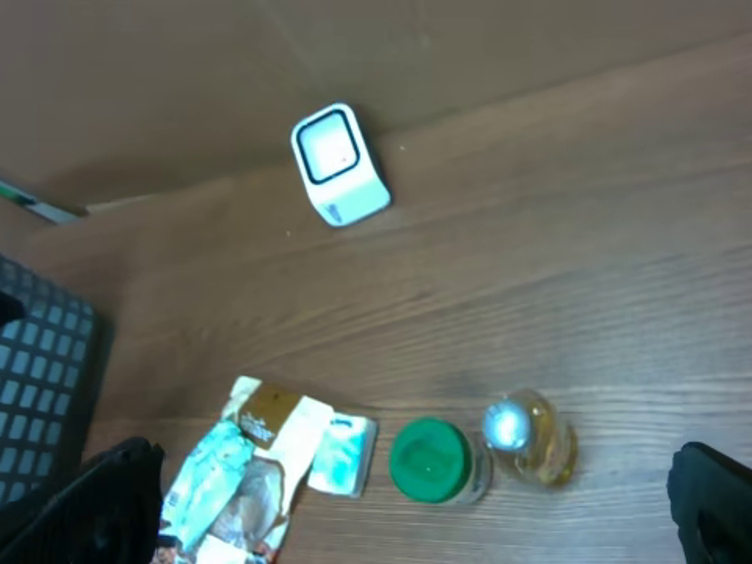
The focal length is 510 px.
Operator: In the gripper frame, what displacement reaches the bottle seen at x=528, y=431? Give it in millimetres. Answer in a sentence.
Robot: In the end effector's own frame, reaching the bottle seen at x=528, y=431 takes a move of 62 millimetres to the right, 147 millimetres down and 177 millimetres forward.
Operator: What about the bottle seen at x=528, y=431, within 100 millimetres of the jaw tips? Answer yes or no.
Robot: no
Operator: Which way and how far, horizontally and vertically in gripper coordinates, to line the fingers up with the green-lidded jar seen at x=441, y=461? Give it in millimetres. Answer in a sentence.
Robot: Aligning the claw with the green-lidded jar seen at x=441, y=461 in gripper coordinates takes 9 millimetres to the right and 229 millimetres down.
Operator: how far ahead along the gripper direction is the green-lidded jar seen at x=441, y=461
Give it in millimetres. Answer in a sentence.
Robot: The forward distance from the fingertips along the gripper's pointing direction to the green-lidded jar seen at x=441, y=461 is 236 millimetres.
